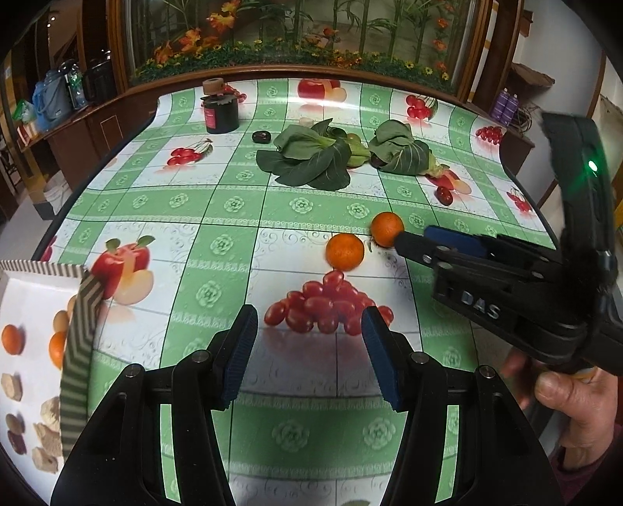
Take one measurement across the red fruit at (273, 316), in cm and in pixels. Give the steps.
Physical span ≈ 1.9 cm
Edges: (268, 324), (283, 303)
Span in the image = √((283 − 268)² + (324 − 303)²) = 26 px
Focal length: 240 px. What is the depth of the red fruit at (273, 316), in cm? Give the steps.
Distance = focal length × physical span ÷ span in the image = 240 × 1.9 ÷ 26 = 17.5 cm
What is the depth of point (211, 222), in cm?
22.0
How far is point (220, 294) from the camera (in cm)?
17.6
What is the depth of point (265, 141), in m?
0.314
